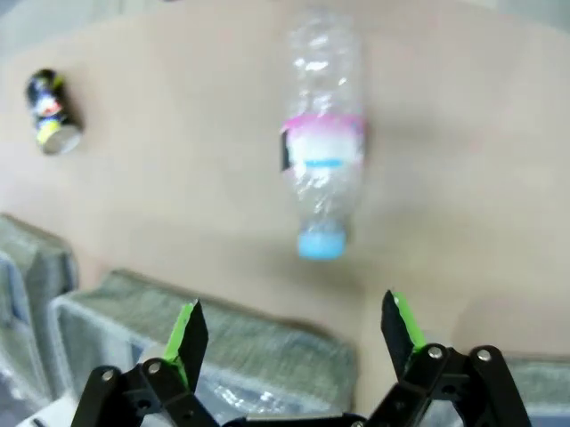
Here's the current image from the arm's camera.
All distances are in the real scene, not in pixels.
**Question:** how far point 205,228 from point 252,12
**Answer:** 0.198 metres

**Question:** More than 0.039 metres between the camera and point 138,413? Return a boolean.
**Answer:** true

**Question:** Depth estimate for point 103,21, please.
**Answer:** 0.301 metres

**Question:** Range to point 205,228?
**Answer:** 0.286 metres

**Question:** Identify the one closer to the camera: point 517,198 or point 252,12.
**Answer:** point 517,198

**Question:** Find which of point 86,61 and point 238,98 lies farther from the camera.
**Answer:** point 86,61

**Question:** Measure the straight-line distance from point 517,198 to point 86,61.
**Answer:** 0.466 metres

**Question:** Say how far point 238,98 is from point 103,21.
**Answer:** 0.231 metres

